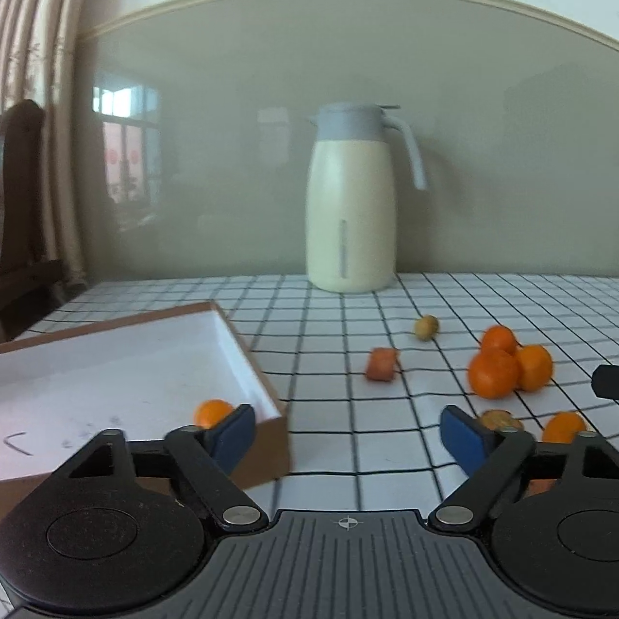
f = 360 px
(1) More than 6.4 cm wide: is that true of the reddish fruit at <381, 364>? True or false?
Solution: False.
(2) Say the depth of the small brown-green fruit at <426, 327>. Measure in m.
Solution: 0.363 m from the camera.
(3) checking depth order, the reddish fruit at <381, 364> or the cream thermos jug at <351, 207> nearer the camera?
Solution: The reddish fruit is in front.
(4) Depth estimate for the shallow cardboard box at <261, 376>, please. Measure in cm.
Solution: The depth is 22.8 cm.
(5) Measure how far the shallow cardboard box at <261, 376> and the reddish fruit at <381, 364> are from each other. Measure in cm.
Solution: They're about 10.5 cm apart.
